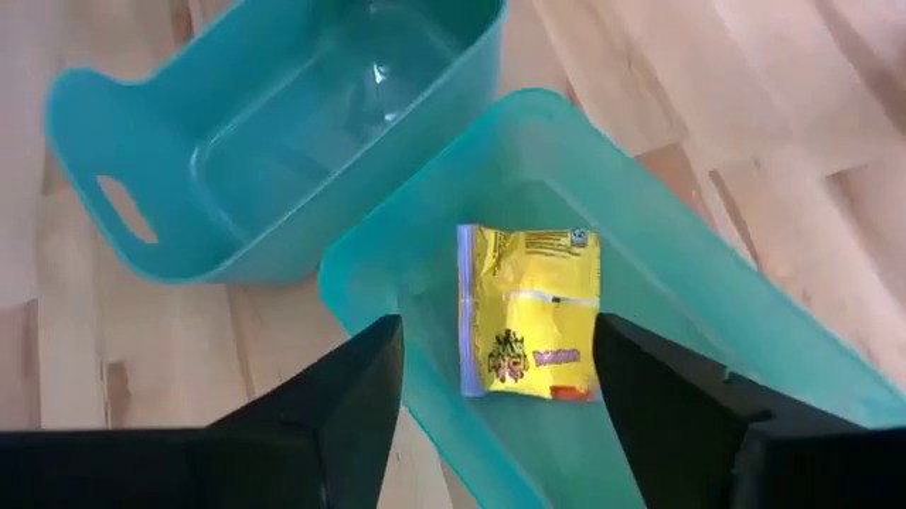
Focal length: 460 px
Question: In a per-half count of items, which half's total, left or right, does the pale aqua tray at (x=680, y=284) not add to?
Answer: left

Question: Which side should I shove the pale aqua tray at (x=680, y=284) from, right or left, so it slides out of the frame across the closer side edge?
Answer: left

